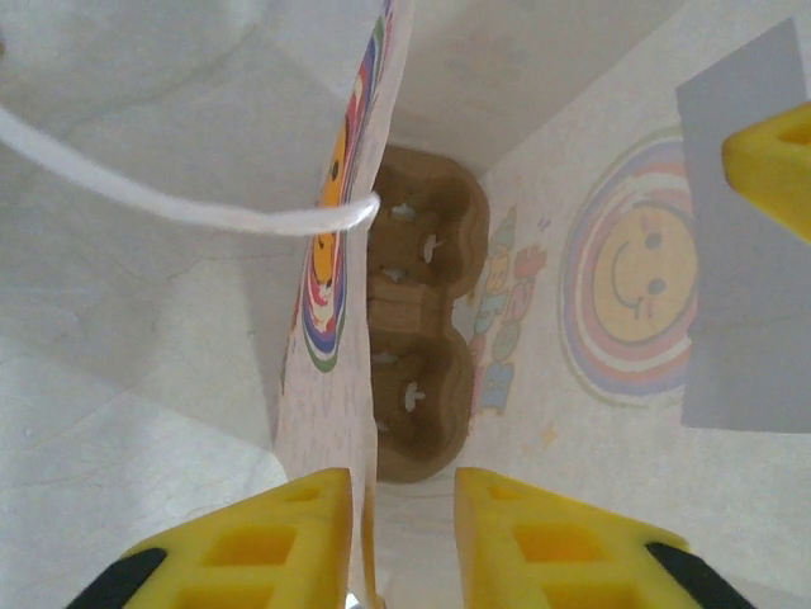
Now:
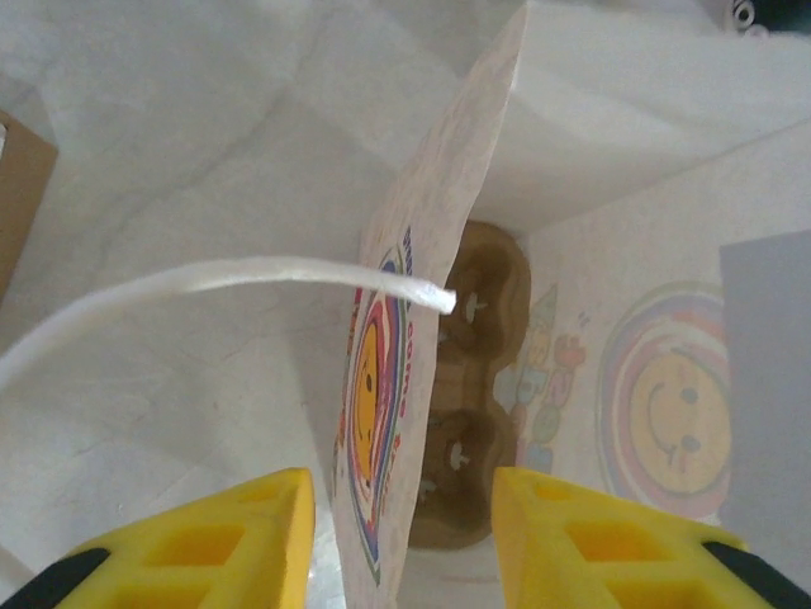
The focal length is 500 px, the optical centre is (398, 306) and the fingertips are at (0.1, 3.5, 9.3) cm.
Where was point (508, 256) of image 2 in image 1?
[466, 188]
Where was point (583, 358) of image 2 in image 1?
[544, 260]
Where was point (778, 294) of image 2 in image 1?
[734, 104]
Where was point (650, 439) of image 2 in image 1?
[615, 302]
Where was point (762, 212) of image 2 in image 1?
[714, 41]
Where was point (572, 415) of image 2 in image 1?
[533, 320]
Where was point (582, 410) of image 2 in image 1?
[543, 310]
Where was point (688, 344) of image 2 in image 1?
[650, 192]
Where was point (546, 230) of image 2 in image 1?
[505, 159]
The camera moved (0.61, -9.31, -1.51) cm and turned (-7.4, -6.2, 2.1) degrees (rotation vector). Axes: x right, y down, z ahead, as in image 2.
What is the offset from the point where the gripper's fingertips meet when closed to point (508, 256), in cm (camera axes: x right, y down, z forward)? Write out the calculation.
Same point in image 1: (466, 188)
Lens distortion: small
Without the rotation = (466, 188) rotated by (7.4, 6.2, -2.1) degrees = (520, 110)
Parallax in y = 110 − 256 = -146 px
Pixels from centre = 110 − 306 = -196 px
Depth = (focal length × move down − pixels from centre × move ahead) / parallax = (500 × (-9.31) − (-196) × (-1.51)) / (-146) = (-4655 − 295.96) / (-146) = -4950.96 / (-146) = 33.9 cm
Right of the camera = (x − centre x) × depth / focal length = (508 − 398) × 33.9 / 500 = 7.5 cm
Down from the camera = (y − centre y) × depth / focal length = (256 − 306) × 33.9 / 500 = -3.4 cm
Offset = (right, down, depth) − fingertips = (7.5, -3.4, 33.9) − (0.1, 3.5, 9.3) = (7.4, -6.9, 24.6) cm
Would the fingertips close on that exact spot? no
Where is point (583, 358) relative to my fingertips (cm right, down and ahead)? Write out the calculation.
Same point in image 1: (544, 260)
Lens distortion: small
Without the rotation = (544, 260) rotated by (7.4, 6.2, -2.1) degrees = (606, 184)
Parallax in y = 184 − 358 = -174 px
Pixels from centre = 184 − 306 = -122 px
Depth = (focal length × move down − pixels from centre × move ahead) / parallax = (500 × (-9.31) − (-122) × (-1.51)) / (-174) = (-4655 − 184.22) / (-174) = -4839.22 / (-174) = 27.8 cm
Right of the camera = (x − centre x) × depth / focal length = (583 − 398) × 27.8 / 500 = 10.3 cm
Down from the camera = (y − centre y) × depth / focal length = (358 − 306) × 27.8 / 500 = 2.9 cm
Offset = (right, down, depth) − fingertips = (10.3, 2.9, 27.8) − (0.1, 3.5, 9.3) = (10.2, -0.6, 18.5) cm
Would the fingertips close on that exact spot? no
